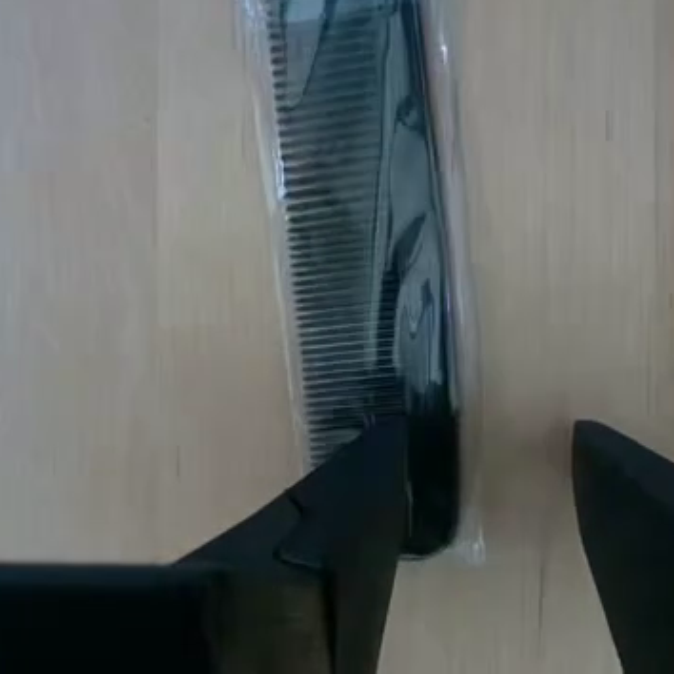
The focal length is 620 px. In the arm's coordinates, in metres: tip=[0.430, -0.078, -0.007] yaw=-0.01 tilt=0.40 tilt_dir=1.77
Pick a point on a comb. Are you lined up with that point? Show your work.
Comb: pixel (429, 463)
Spot straight below the gripper: (487, 445)
Error right in the image ≈ -0.010 m
Error up in the image ≈ -0.003 m
Image right, in the arm's axes = (cos(yaw), sin(yaw)) = (cos(-0.01), sin(-0.01)) = (1.000, -0.010)
Image up, in the arm's axes = (-sin(yaw), cos(yaw)) = (0.010, 1.000)
Move = error right · image right + error up · image up = -0.010 · (1.000, -0.010) + (-0.003) · (0.010, 1.000) = (-0.010, -0.003) m
New position = tip + move = (0.430, -0.078) + (-0.010, -0.003) = (0.420, -0.081) m
Length of the move = √((-0.010)² + (-0.003)²) = 0.010 m
Lined up (within 0.02 m)? 0.010 < 0.02, so yes
